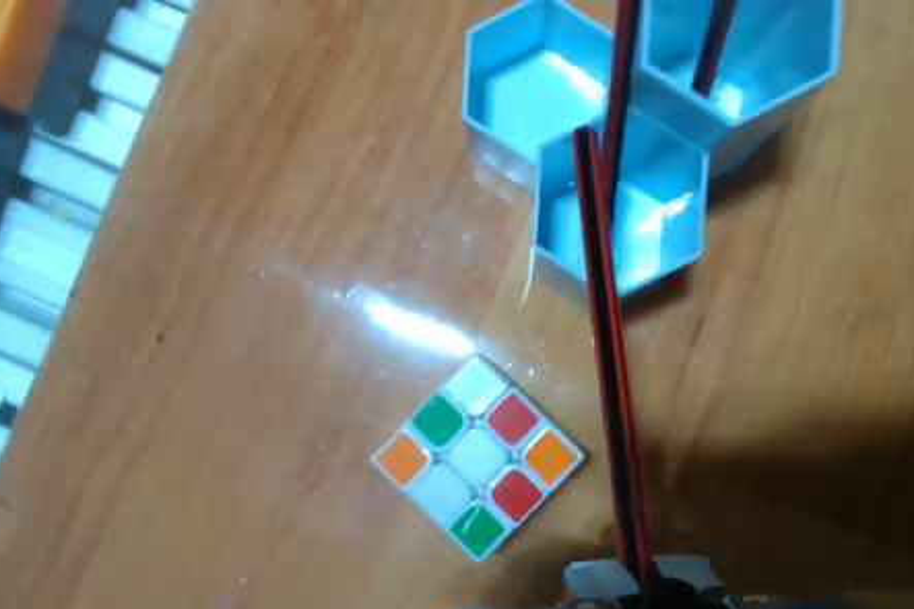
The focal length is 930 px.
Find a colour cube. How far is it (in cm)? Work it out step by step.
Location: (477, 457)
Opposite edges: (425, 512), (533, 404)
Span in the image = √((533 − 425)² + (512 − 404)²) = 153 px
Physical span ≈ 5.4 cm
Distance from the camera = focal length × physical span / span in the image = 930 × 5.4 / 153 = 32.8 cm
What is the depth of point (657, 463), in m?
0.385
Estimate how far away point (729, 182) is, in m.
0.384
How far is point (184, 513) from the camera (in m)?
0.393
